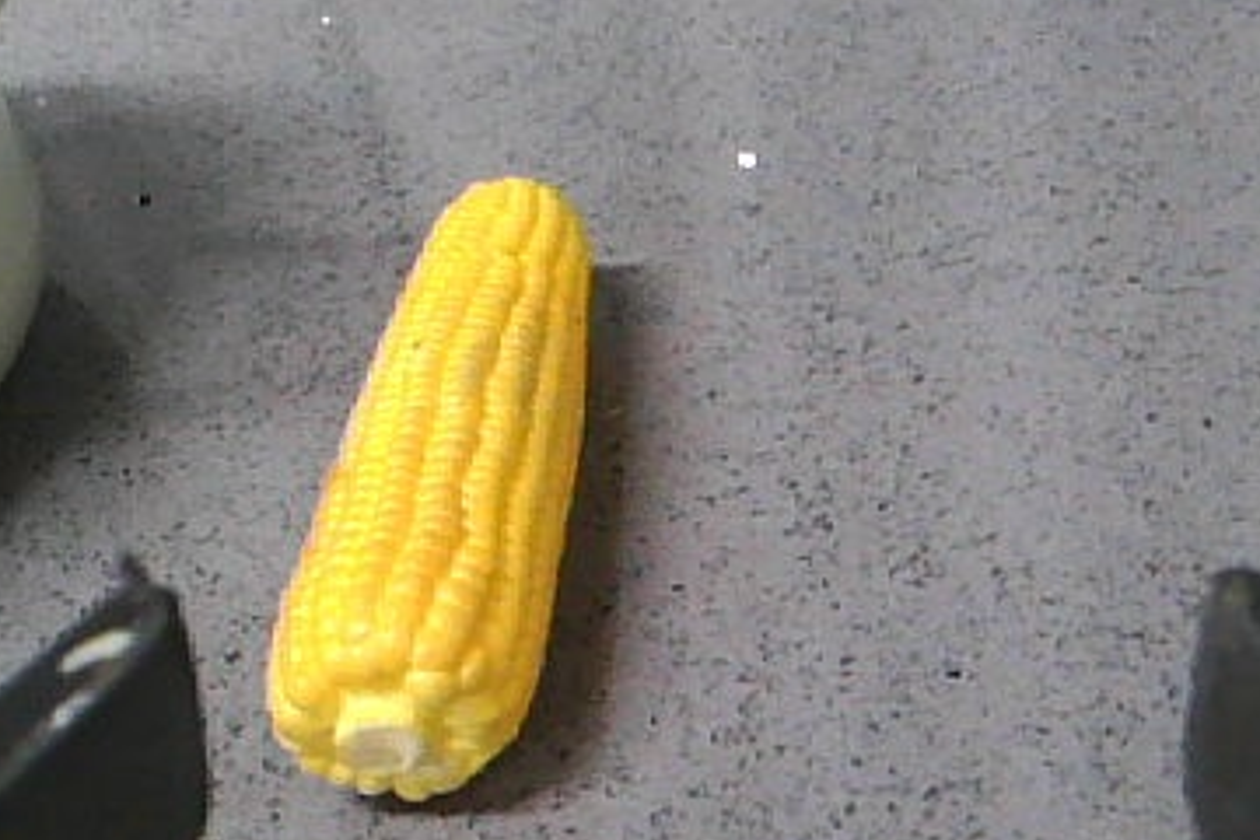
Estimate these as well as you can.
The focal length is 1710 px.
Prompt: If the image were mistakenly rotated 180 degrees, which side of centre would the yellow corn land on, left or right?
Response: right

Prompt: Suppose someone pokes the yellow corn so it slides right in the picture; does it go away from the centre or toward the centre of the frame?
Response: toward the centre

